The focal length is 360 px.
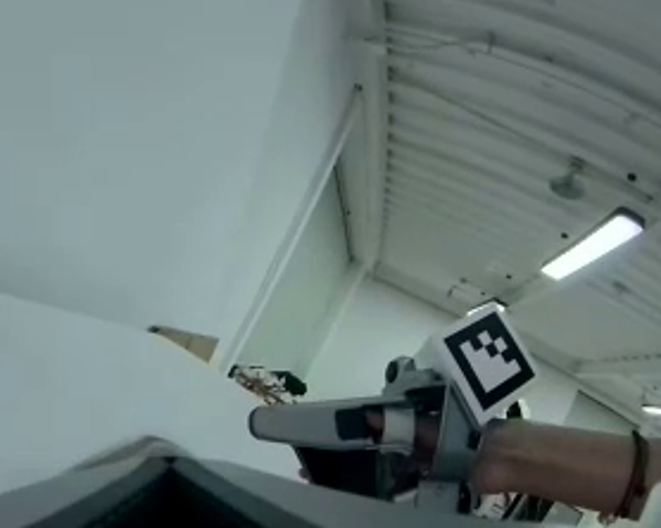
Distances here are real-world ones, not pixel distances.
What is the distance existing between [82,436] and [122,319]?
2.443 feet

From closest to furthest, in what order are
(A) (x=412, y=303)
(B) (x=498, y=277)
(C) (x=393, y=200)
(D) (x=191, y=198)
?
(D) (x=191, y=198)
(C) (x=393, y=200)
(B) (x=498, y=277)
(A) (x=412, y=303)

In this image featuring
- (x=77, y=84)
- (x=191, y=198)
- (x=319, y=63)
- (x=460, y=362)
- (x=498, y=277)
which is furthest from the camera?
(x=498, y=277)

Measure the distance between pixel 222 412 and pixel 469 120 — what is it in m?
2.52

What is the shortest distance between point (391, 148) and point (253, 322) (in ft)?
6.60

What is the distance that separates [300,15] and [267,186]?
27.51 inches

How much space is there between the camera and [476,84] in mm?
2164

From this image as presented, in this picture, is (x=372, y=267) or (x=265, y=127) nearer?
(x=265, y=127)

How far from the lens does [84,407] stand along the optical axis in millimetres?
312

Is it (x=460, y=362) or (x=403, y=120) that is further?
(x=403, y=120)

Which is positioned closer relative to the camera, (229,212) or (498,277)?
(229,212)

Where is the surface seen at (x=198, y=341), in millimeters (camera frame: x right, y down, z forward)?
(-544, 337, 1449)

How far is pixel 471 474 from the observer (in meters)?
0.22

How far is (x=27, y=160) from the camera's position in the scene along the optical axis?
47.1 centimetres

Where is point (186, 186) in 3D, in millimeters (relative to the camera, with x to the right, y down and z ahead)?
(-405, -235, 987)

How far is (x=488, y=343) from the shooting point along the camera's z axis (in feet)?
0.83

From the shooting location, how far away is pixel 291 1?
117.4cm

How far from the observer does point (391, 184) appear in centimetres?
375.0

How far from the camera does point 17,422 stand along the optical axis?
0.21 m

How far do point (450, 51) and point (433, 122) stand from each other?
0.68 metres

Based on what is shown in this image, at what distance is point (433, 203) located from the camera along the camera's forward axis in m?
3.71

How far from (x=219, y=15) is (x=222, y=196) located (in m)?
0.58

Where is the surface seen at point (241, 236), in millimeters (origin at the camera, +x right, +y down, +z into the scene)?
(-358, -116, 1472)
